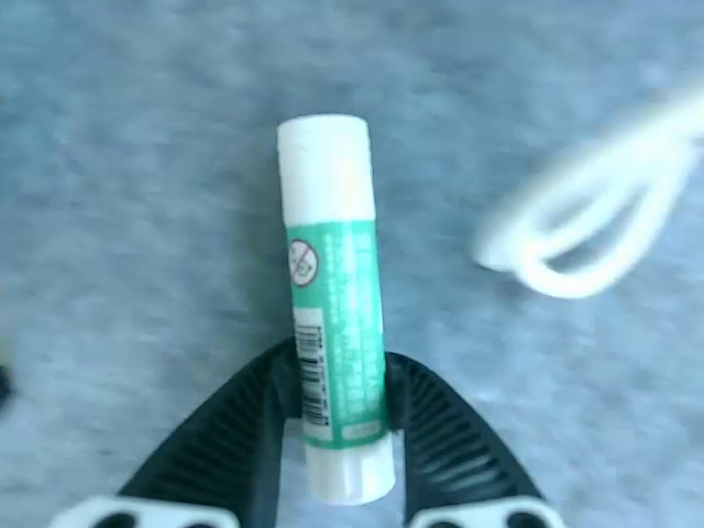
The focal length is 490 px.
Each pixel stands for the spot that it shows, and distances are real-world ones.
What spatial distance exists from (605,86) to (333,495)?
0.12 meters

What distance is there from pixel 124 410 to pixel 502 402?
9.6 cm

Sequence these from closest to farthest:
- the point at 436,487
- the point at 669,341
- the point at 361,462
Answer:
the point at 436,487
the point at 361,462
the point at 669,341

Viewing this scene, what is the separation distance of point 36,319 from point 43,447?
0.104 ft

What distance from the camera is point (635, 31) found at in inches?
4.94

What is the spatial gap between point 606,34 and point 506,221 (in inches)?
2.08

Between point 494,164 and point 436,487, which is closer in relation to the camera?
point 436,487

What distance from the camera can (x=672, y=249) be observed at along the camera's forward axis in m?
0.13

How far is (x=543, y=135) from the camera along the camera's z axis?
12.6cm

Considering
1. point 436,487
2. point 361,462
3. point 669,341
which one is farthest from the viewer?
point 669,341

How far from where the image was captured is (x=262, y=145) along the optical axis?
0.398 ft

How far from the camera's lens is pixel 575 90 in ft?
0.41

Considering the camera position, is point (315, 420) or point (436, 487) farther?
point (315, 420)

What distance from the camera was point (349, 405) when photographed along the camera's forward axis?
108 mm

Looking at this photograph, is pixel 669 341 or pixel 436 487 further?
pixel 669 341

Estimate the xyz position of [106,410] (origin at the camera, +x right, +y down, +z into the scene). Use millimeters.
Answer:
(-64, 36, 123)

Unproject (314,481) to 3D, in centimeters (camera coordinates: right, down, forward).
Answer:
(-1.2, 4.9, 11.3)

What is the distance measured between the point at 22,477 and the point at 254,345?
65 mm

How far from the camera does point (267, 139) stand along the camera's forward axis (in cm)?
12.1

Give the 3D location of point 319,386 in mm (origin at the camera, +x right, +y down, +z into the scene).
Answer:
(-10, 27, 109)

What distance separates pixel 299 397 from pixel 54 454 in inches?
2.55

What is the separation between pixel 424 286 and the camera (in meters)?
0.13

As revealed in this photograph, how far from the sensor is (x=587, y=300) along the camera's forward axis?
130 mm
